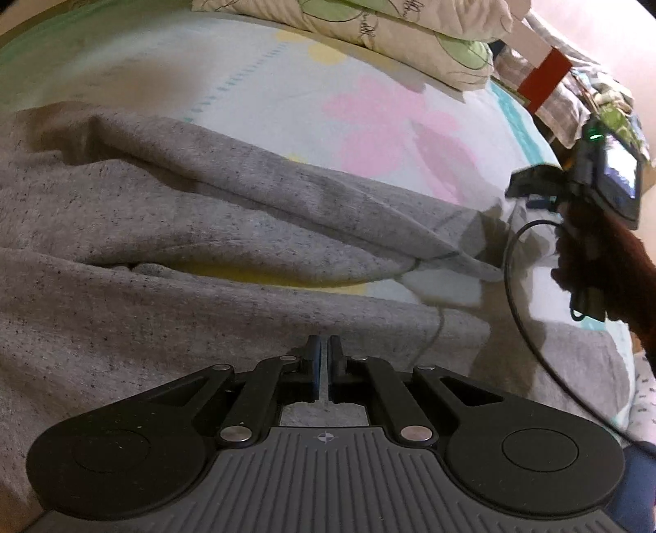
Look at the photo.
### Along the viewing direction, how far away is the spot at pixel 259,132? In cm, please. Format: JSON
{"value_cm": 26.5}

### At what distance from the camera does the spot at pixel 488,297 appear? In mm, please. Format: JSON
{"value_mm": 258}

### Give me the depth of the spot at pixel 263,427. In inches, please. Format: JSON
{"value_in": 2.5}

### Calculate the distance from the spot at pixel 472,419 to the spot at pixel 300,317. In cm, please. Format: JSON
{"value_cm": 10.9}

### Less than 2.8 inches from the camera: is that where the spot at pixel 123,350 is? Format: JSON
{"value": false}

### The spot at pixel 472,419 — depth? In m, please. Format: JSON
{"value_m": 0.062}

